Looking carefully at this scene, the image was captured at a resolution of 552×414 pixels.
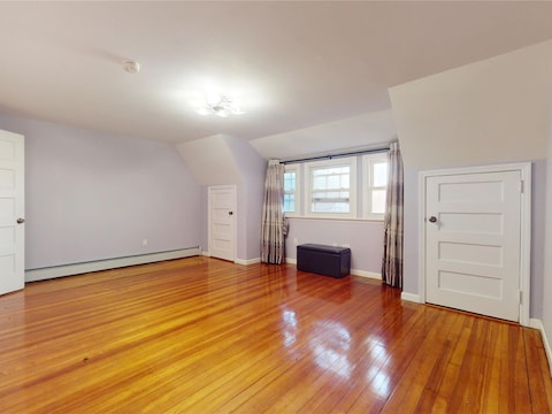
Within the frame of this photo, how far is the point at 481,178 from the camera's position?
3.31 metres

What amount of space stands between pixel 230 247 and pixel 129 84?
3706 millimetres

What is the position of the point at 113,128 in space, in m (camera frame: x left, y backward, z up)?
(2.52, -4.19, 1.21)

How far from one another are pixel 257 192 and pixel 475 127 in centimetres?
354

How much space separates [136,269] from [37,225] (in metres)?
1.61

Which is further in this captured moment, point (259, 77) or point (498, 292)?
point (498, 292)

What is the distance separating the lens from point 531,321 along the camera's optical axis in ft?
9.95

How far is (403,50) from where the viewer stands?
7.50 ft

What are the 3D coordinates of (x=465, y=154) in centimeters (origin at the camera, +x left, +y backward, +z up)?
(-193, -329, 54)

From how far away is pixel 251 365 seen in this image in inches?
80.6

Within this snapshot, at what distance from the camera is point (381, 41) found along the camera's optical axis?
2.16m

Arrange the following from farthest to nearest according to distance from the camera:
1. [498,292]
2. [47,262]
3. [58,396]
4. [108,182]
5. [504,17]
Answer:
1. [108,182]
2. [47,262]
3. [498,292]
4. [504,17]
5. [58,396]

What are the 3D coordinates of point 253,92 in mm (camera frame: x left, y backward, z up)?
(251, -2977, 1177)

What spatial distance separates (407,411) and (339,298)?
1.90m

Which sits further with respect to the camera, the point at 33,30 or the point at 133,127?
the point at 133,127

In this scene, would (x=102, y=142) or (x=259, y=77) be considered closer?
(x=259, y=77)

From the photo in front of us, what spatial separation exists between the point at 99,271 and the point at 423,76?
16.6 feet

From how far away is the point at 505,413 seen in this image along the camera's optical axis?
5.80 feet

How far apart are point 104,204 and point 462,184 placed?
5037 millimetres

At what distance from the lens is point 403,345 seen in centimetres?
249

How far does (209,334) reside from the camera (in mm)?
2483

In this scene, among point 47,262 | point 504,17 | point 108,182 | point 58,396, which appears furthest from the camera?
point 108,182

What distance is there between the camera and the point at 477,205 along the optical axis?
10.9 ft
